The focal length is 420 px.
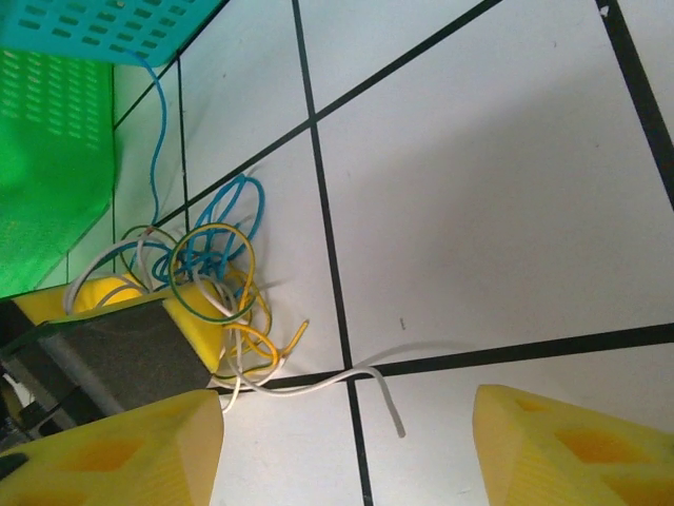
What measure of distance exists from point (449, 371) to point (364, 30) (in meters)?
0.125

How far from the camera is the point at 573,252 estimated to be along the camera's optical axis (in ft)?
0.334

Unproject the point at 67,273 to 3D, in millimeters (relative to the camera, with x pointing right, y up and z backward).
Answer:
(-231, -14, -355)

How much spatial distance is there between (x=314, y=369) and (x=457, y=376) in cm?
5.7

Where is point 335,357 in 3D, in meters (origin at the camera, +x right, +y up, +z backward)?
(0.000, -0.036, -0.149)

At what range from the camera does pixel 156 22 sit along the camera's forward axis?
21.9cm

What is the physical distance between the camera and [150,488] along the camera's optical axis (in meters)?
0.062

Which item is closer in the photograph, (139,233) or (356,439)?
(356,439)

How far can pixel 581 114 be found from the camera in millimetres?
103

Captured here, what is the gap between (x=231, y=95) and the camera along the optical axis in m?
0.211

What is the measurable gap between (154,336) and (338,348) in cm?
6.4

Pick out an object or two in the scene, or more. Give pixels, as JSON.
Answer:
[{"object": "white strand", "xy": [369, 370]}]

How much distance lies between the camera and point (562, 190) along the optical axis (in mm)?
105

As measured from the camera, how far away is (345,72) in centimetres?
15.9

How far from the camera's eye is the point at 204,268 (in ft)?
0.648

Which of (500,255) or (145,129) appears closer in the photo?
(500,255)

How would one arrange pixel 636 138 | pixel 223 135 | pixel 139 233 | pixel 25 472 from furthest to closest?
pixel 139 233 → pixel 223 135 → pixel 636 138 → pixel 25 472

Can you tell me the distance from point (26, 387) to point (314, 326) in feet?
0.300
